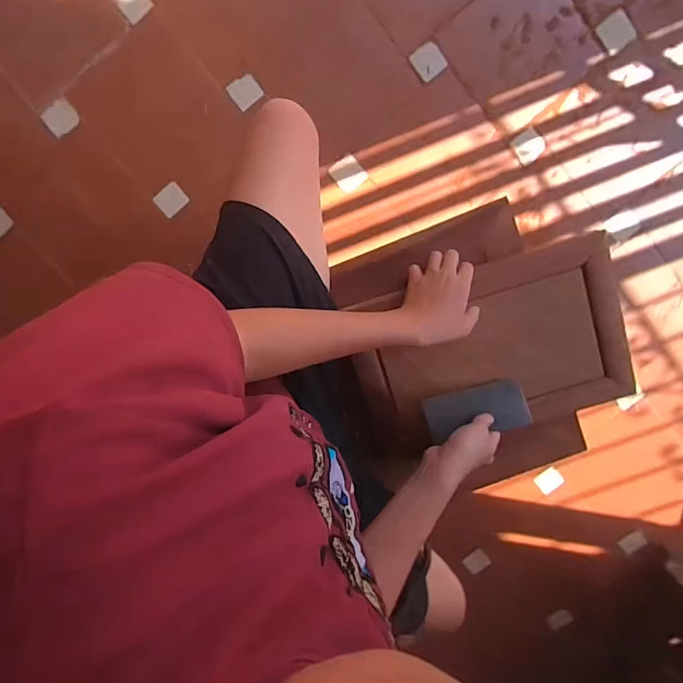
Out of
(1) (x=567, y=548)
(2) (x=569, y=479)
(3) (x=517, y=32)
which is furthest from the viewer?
(2) (x=569, y=479)

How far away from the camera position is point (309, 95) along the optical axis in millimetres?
1084

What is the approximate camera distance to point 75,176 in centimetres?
105.6

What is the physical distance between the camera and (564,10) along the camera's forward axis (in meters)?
1.019

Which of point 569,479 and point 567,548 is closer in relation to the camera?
point 567,548

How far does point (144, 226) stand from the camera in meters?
1.120

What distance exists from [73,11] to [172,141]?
334 millimetres

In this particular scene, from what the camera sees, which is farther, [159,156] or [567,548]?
[567,548]

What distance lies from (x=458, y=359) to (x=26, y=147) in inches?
43.00

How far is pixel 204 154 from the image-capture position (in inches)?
42.75

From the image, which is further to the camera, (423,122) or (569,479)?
(569,479)

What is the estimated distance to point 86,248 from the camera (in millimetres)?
1105

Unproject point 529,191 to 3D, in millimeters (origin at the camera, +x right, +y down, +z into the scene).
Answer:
(455, -364, 1075)

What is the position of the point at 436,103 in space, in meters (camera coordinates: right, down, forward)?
(0.224, -0.564, 1.038)

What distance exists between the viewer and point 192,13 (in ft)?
3.230

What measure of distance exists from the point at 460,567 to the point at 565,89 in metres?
1.285

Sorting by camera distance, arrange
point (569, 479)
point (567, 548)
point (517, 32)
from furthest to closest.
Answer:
1. point (569, 479)
2. point (567, 548)
3. point (517, 32)

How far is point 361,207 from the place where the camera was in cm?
110.4

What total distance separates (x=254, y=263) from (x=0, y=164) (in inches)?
36.55

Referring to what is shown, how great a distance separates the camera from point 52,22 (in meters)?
0.967

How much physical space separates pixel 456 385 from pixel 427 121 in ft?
2.356

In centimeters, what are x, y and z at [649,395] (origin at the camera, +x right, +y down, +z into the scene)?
(86.0, 14.8, 126.6)

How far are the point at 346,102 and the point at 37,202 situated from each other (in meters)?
0.796
